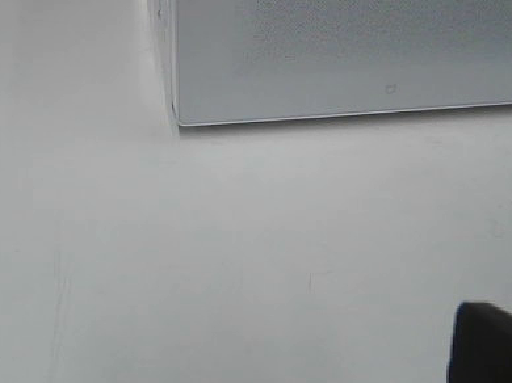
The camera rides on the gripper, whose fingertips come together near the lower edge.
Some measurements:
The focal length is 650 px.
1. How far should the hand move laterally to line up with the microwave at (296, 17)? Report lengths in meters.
right by 0.073 meters
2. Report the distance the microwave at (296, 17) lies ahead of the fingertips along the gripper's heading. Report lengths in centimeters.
approximately 36.2 centimeters
